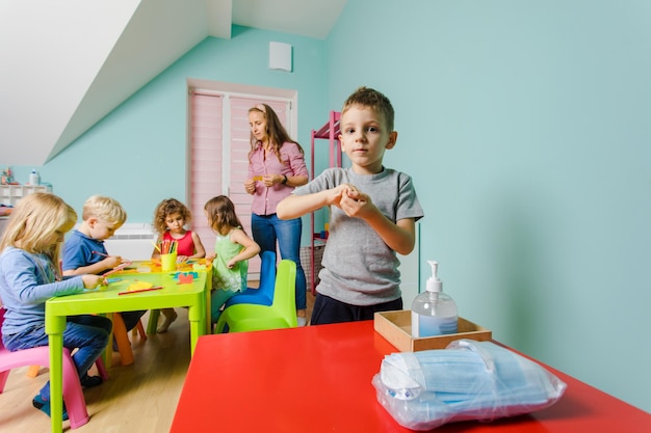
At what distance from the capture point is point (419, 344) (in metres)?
0.45

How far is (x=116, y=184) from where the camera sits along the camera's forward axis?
110 inches

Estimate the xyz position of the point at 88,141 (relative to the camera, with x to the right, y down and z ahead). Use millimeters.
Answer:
(-2065, -654, 2725)

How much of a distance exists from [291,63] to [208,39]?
2.69ft

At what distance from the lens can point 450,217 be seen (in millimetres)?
1369

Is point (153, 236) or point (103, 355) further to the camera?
point (153, 236)

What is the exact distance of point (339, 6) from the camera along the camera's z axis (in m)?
2.81

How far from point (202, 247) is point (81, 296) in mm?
1044

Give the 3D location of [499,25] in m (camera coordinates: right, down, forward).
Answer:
(0.62, -0.68, 1.11)

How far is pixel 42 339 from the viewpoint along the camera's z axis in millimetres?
1152

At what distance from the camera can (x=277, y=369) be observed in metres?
0.43

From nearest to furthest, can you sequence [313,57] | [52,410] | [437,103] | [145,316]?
[52,410] → [437,103] → [145,316] → [313,57]

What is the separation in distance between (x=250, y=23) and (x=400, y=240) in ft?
10.5

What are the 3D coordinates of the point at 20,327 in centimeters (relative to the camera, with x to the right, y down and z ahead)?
(-112, 41, 114)

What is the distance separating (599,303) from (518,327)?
0.92 feet

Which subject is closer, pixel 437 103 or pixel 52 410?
pixel 52 410

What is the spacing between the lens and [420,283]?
154 cm

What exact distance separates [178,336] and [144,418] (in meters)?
0.83

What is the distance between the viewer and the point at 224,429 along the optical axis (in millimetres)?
308

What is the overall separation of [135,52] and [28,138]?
108 cm

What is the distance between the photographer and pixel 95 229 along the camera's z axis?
5.24 ft

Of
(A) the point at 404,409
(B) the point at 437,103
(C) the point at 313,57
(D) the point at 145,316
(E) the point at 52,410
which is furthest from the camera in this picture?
(C) the point at 313,57

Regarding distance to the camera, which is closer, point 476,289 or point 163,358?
point 476,289
